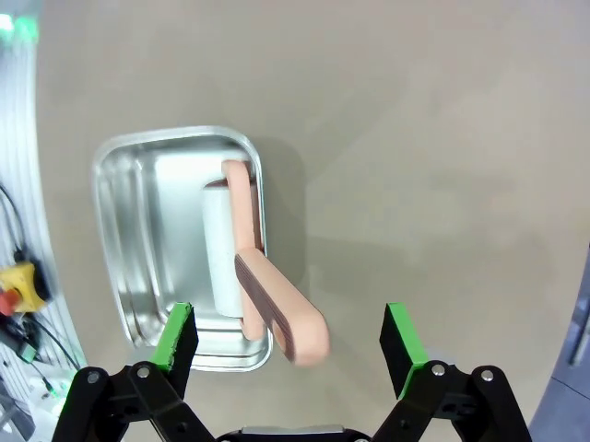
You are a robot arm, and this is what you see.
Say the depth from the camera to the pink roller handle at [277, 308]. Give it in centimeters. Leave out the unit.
14
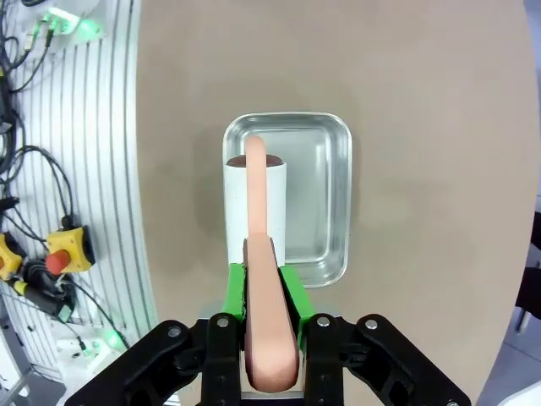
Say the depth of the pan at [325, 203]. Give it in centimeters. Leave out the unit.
36
